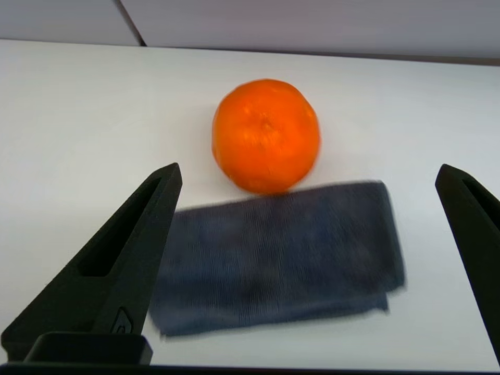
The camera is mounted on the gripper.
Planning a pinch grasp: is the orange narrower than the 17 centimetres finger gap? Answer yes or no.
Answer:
yes
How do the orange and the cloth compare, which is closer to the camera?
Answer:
The orange is closest.
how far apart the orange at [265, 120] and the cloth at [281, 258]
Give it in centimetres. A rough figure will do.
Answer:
Estimated: 10 centimetres.
